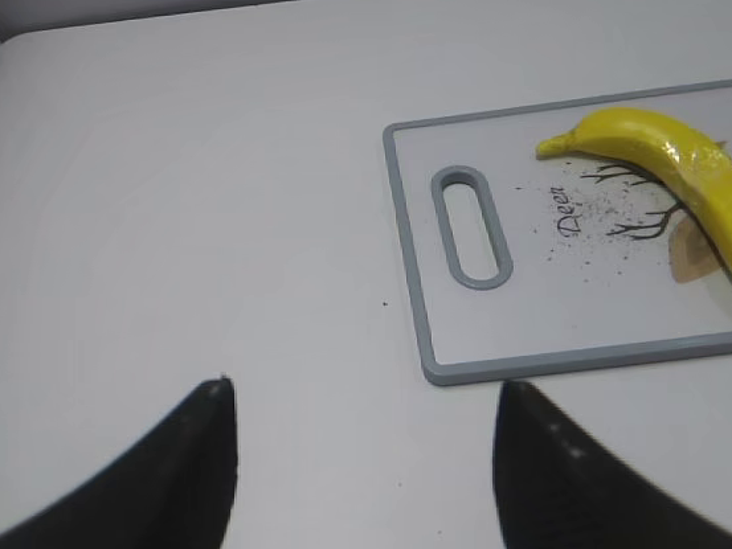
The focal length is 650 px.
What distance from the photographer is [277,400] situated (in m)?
0.377

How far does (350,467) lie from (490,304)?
129 mm

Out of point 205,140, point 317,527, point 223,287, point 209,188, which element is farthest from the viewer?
point 205,140

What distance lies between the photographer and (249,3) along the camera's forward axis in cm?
67.0

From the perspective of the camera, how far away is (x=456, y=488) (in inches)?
13.32

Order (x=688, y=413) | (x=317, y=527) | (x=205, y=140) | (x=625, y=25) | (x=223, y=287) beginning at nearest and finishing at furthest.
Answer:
(x=317, y=527) < (x=688, y=413) < (x=223, y=287) < (x=205, y=140) < (x=625, y=25)

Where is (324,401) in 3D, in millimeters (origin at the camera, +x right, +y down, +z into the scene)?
(-24, 73, 374)

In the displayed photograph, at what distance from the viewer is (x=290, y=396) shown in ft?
1.239

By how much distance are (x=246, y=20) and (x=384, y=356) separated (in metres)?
0.403

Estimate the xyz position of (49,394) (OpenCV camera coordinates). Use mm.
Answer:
(-190, 72, 391)

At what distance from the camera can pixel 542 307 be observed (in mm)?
395

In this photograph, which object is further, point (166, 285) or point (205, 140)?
point (205, 140)

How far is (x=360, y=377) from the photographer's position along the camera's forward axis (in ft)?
1.250

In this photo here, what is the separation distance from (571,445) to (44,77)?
25.03 inches

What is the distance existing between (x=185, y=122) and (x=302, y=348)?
0.251 m

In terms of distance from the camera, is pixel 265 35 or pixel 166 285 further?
pixel 265 35

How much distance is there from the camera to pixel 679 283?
0.398m

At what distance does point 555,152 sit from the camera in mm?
466

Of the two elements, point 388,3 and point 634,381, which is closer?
point 634,381

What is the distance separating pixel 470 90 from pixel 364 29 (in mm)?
135

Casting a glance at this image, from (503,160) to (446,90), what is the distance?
9.9cm

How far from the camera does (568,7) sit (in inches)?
23.38

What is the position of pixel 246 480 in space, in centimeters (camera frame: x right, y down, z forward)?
(-6.4, 11.0, 35.0)
